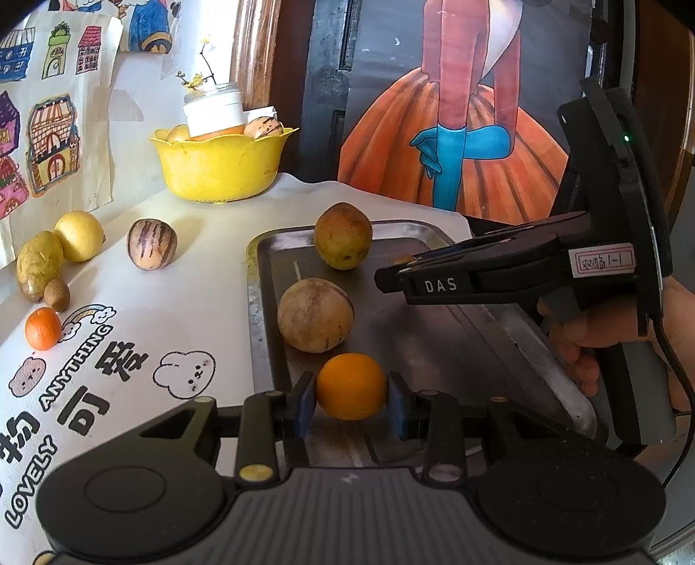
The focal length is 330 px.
(1) Say how far the surface at (391, 317) is from the round tan fruit at (315, 315).
A) 7.5 centimetres
B) 10.6 centimetres
C) 14.9 centimetres
Solution: A
(2) Say how far the surface at (323, 303) is from the striped melon-like fruit at (151, 244).
A) 54.8 centimetres
B) 98.7 centimetres
C) 16.9 centimetres
D) 30.4 centimetres
Solution: C
(3) Say how far the lemon at (79, 236) is from the surface at (588, 311).
A) 236.7 centimetres
B) 130.7 centimetres
C) 39.9 centimetres
D) 72.2 centimetres
Solution: C
(4) Say how far the surface at (416, 316) is from the surface at (540, 107).
A) 33.3 centimetres
B) 15.2 centimetres
C) 72.8 centimetres
Solution: C
(5) Say how far the surface at (183, 163) is from the surface at (518, 298).
A) 24.9 centimetres
B) 58.6 centimetres
C) 38.2 centimetres
Solution: C
(6) From the camera's viewpoint, is the round tan fruit at (315, 315) closer in than the lemon at (79, 236)?
A) Yes
B) No
Solution: A
